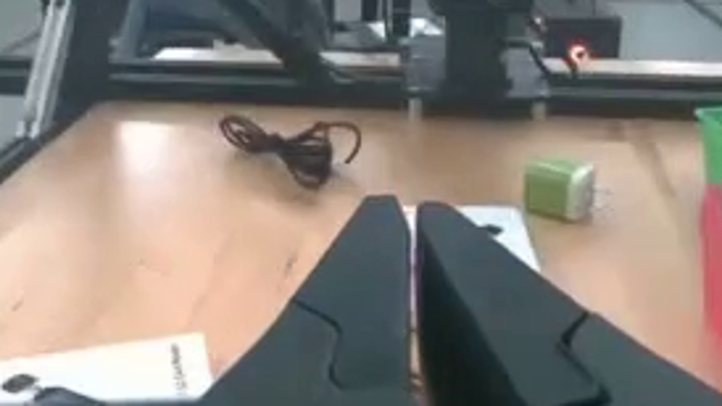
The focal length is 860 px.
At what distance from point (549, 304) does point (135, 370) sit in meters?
0.336

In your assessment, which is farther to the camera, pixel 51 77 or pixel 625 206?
pixel 51 77

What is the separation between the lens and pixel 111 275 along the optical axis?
0.493 meters

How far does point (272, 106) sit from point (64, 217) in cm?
25.6

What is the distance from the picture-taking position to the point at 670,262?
0.520m

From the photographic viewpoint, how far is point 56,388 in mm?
372

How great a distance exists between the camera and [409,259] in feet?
0.292

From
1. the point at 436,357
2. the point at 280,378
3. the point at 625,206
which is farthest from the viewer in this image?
the point at 625,206

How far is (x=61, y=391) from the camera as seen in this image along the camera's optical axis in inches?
14.58

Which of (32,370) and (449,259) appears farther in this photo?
(32,370)

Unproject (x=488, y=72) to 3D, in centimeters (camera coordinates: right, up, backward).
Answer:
(11.1, 11.4, -74.6)

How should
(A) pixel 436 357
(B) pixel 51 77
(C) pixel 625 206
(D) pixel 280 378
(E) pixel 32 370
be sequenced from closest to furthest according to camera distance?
(D) pixel 280 378 < (A) pixel 436 357 < (E) pixel 32 370 < (C) pixel 625 206 < (B) pixel 51 77

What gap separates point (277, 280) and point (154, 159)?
0.684 feet

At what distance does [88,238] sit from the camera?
53.7 centimetres

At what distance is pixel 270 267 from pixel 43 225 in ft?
0.525

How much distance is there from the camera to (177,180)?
62.0 cm

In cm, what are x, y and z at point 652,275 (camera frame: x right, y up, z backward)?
(16.6, -4.0, -50.3)

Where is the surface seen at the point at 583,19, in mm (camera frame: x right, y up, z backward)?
(713, 589, -2732)

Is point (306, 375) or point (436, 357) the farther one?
point (436, 357)

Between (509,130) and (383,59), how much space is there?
0.211 m

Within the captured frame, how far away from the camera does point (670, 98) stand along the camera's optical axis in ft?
2.469

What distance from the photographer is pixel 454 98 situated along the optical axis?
0.748 m

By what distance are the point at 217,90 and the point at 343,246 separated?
2.309 feet
